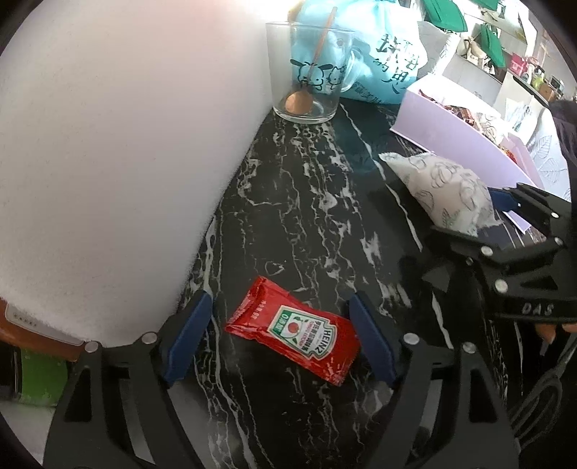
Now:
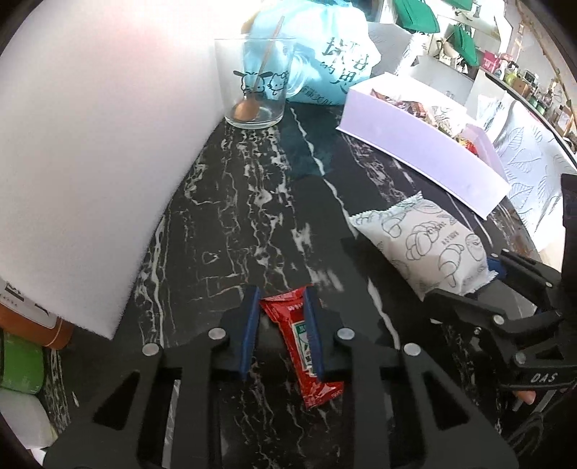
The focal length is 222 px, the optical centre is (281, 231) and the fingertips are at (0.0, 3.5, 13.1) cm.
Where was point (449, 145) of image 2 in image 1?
[496, 153]
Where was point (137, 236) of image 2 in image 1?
[186, 242]
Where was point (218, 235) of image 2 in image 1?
[282, 242]
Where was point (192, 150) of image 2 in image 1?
[242, 143]
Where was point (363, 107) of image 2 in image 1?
[418, 110]
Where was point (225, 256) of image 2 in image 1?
[292, 267]
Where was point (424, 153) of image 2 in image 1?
[473, 160]
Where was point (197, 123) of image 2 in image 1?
[246, 113]
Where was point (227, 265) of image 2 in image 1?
[295, 278]
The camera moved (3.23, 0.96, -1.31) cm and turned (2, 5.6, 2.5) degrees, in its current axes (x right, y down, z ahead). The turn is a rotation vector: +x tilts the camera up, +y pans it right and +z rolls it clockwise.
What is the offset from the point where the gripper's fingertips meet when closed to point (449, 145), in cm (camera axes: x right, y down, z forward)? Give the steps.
Match in image 1: (496, 153)
Lens distortion: too large to triangulate
Depth by eye ≈ 16.9 cm
Right of the camera ≈ 17.5 cm
Down from the camera ≈ -9.0 cm
Offset = (right, down, depth) - fingertips = (17.5, -9.0, 16.9) - (0.0, 3.5, 13.1) = (17.5, -12.5, 3.8) cm
If I closed now, would that point be between the fingertips? no
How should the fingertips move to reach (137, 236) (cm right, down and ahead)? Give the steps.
Match in image 1: (186, 242)
Lens distortion: too large to triangulate
Depth by eye ≈ 13.2 cm
Right of the camera ≈ -10.1 cm
Down from the camera ≈ 0.4 cm
Offset = (right, down, depth) - fingertips = (-10.1, 0.4, 13.2) - (0.0, 3.5, 13.1) = (-10.1, -3.1, 0.1) cm
If I closed now, would that point be between the fingertips? no
